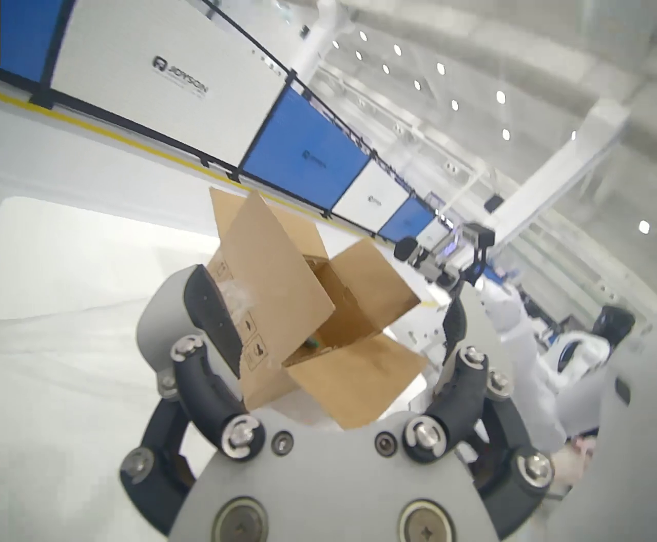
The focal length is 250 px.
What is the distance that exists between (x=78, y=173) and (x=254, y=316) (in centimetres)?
166.9

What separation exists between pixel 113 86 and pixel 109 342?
227.6 centimetres

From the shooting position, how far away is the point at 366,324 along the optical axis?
0.57m

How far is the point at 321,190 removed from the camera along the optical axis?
10.786ft

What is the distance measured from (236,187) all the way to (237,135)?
0.48 m

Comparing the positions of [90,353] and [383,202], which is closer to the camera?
[90,353]

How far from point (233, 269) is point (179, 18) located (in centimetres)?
225.2

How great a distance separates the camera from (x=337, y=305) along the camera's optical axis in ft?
2.02

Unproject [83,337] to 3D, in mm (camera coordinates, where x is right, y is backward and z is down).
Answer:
(-354, -323, 94)

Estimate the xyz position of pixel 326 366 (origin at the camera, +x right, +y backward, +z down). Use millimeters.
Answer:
(-12, -351, 137)

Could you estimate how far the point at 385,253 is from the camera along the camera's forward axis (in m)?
4.55

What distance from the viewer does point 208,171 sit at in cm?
228.2

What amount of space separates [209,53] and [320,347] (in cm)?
234.8

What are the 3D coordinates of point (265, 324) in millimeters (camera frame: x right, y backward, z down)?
(-95, -339, 73)

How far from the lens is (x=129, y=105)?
68.19 inches

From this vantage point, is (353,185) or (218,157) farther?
(353,185)

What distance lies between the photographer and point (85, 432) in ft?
0.86

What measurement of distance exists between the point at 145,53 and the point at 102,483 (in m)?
2.44

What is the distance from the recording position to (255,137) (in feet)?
7.81

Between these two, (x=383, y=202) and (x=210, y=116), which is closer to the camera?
(x=210, y=116)

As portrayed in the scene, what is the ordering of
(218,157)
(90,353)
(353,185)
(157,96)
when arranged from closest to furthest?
(90,353)
(157,96)
(218,157)
(353,185)

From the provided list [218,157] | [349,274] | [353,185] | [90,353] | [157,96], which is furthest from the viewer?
[353,185]

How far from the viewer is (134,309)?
1.311 feet
